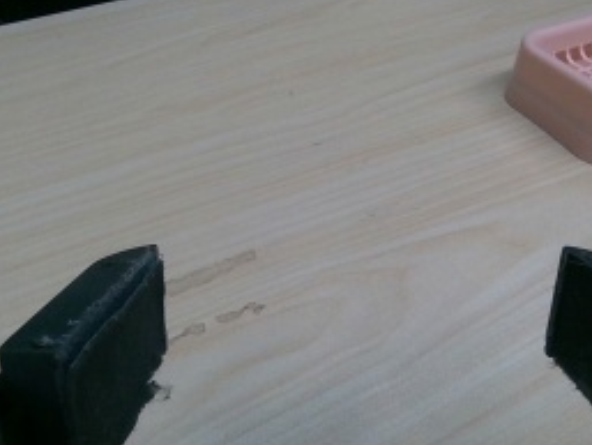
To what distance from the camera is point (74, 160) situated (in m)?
0.26

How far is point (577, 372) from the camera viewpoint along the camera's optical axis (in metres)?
0.09

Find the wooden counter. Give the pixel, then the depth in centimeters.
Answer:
(321, 174), 24.4 centimeters

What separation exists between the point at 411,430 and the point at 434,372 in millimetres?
23

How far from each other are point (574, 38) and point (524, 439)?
0.22m

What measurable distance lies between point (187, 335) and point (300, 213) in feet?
0.25

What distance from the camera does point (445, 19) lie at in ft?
1.16

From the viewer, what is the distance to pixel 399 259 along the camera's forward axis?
20.4 cm

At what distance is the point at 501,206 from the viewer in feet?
0.73

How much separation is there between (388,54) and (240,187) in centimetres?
15.1

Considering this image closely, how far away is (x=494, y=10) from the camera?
0.36 meters

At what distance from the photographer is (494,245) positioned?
0.21 m

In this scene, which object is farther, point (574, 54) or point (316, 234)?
point (574, 54)

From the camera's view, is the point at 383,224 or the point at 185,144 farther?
the point at 185,144

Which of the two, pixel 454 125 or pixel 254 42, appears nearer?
pixel 454 125

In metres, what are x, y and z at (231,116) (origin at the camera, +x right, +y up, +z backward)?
(-0.036, 0.059, -0.283)

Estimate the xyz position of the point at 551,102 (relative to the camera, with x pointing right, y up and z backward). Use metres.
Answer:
(0.127, 0.059, -0.245)

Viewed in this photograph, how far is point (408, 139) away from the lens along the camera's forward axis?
10.23 inches
